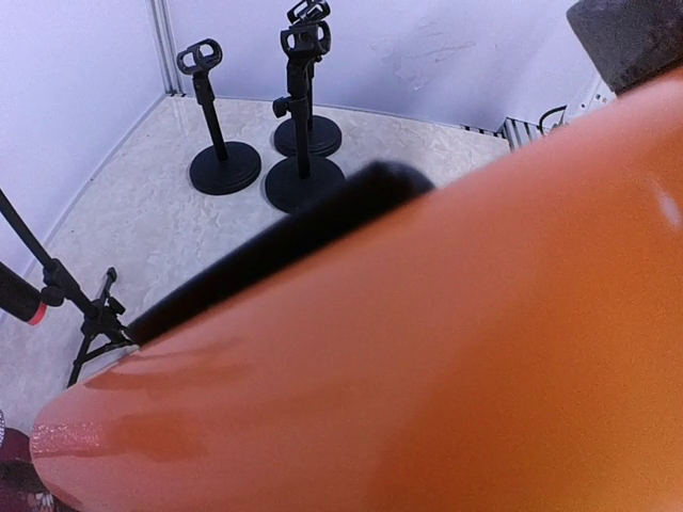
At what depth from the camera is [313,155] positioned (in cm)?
55.8

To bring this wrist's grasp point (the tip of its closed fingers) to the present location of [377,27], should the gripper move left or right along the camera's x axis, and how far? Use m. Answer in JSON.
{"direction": "right", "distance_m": 0.063}

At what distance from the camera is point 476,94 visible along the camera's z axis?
67.5cm

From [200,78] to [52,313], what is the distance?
1.177 ft

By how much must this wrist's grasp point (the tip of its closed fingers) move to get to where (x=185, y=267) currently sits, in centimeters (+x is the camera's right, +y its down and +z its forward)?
(-19.8, -3.8, 35.1)

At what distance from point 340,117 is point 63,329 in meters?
0.561

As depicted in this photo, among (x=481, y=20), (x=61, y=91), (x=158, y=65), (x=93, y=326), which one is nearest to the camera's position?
(x=93, y=326)

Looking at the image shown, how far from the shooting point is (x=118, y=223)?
483mm

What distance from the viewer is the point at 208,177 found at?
527 millimetres

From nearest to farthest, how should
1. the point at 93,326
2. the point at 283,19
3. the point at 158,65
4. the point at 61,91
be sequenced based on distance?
the point at 93,326 → the point at 61,91 → the point at 283,19 → the point at 158,65

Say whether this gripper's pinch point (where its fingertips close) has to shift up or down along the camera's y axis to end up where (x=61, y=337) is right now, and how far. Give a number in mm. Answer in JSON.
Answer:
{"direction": "down", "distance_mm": 50}

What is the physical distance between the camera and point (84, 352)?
0.320 meters

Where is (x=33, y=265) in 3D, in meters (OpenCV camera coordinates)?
(-0.464, 0.013, 0.435)

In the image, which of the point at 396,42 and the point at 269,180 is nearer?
the point at 269,180

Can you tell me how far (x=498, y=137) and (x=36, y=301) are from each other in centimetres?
74.2

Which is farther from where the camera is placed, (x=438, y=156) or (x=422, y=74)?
(x=422, y=74)

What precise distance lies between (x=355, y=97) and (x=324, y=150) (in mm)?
234

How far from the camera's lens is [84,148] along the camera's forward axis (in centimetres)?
53.2

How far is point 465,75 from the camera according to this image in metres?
0.647

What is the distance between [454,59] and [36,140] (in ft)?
2.386

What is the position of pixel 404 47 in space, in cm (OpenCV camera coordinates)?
(11.7, -39.3, 62.8)

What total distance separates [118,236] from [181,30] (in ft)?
1.585

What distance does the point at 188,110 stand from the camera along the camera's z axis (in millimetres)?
665

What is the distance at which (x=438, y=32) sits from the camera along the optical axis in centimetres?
58.9

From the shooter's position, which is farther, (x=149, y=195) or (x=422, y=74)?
(x=422, y=74)

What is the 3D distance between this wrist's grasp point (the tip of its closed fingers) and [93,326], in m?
0.331

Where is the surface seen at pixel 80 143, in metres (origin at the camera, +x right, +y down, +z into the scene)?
(-0.447, -0.193, 0.517)
